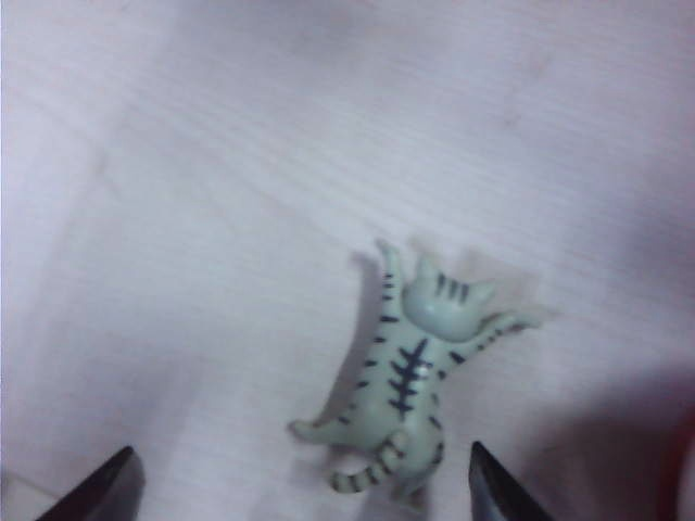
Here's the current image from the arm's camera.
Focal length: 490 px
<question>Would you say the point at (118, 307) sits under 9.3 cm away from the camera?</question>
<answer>nope</answer>
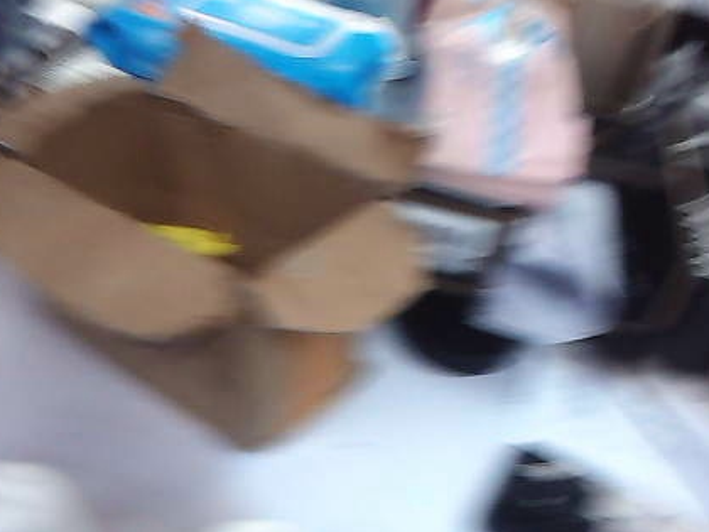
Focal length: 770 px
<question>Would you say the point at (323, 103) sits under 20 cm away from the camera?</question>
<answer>nope</answer>
